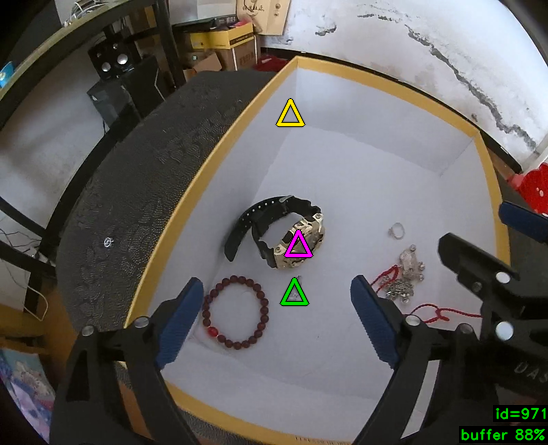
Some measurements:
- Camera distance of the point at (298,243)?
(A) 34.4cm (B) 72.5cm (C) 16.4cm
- C
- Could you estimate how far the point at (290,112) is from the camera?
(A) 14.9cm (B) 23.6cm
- B
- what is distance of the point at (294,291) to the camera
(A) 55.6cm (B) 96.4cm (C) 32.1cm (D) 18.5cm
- D
